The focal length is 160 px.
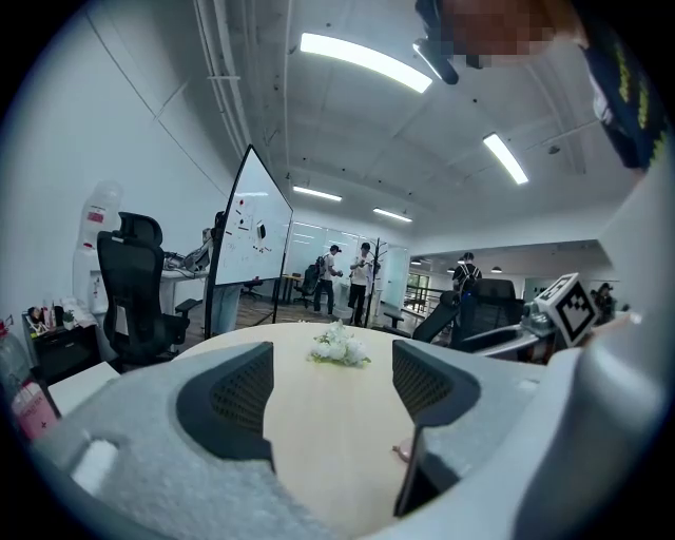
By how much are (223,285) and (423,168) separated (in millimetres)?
4294

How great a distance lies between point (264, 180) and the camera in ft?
3.519

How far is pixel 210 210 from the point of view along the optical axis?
2.192 meters

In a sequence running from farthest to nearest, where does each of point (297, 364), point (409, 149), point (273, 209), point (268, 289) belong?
point (268, 289) > point (409, 149) > point (273, 209) > point (297, 364)

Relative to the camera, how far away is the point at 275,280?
70.59 inches

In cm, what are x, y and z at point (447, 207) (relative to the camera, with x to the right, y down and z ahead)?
(351.6, -185.2, 428.1)

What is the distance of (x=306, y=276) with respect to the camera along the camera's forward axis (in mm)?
4095

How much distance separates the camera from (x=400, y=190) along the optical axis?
4.330 meters

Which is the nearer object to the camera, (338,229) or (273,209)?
(273,209)

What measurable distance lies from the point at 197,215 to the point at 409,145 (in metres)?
3.978

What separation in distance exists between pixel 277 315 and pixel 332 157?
12.406ft

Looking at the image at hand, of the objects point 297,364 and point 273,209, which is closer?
point 297,364

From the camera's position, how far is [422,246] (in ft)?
15.946

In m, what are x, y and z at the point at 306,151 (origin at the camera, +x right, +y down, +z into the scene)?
(-0.717, -2.747, 3.315)

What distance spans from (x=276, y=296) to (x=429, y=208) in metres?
5.266

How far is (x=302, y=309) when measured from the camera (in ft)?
12.184

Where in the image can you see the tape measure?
(403, 454)

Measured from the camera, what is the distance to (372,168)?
3609 millimetres
